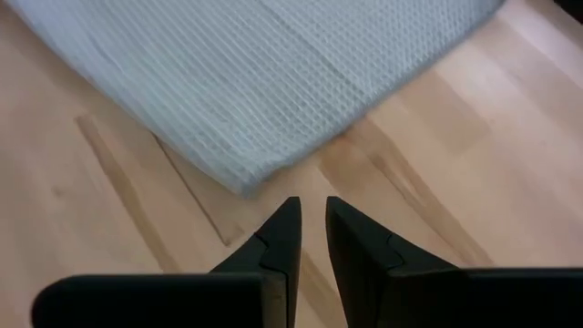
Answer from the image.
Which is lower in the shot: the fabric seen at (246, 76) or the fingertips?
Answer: the fingertips
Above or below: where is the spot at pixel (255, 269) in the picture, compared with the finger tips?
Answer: below
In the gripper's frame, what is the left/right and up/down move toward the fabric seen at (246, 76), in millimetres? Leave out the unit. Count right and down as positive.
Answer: (-46, -36)
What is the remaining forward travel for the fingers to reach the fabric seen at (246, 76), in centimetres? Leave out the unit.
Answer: 15.7
